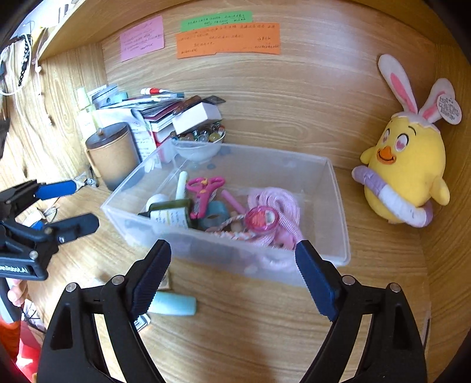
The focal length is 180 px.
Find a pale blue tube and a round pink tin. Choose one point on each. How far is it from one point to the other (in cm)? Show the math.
Pale blue tube: at (173, 305), depth: about 15.6 cm
Round pink tin: at (260, 218), depth: about 18.6 cm
Difference across the image: about 12.7 cm
Depth difference = 18.6 - 15.6 = 3.0 cm
Total distance = sqrt(difference across the image^2 + depth difference^2) = sqrt(12.7^2 + 3.0^2) = 13.0 cm
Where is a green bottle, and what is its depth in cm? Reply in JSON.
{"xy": [169, 211], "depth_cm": 19.4}
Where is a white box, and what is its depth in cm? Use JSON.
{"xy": [195, 116], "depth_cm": 30.0}
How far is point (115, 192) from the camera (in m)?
0.19
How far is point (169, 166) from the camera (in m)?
0.30
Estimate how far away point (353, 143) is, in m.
0.29
